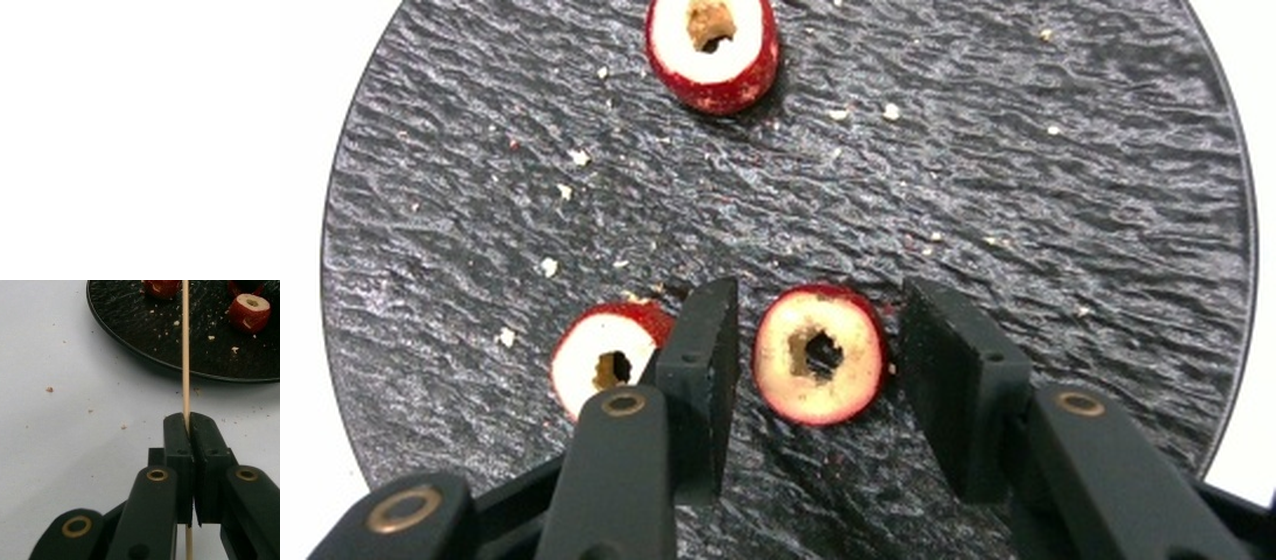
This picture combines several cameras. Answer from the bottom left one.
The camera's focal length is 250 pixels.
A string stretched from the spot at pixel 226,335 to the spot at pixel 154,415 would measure 0.09 metres.
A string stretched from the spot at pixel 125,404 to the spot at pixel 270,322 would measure 0.14 metres.
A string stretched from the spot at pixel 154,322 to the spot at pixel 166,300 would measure 0.04 metres.
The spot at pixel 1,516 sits 0.13 metres from the camera.
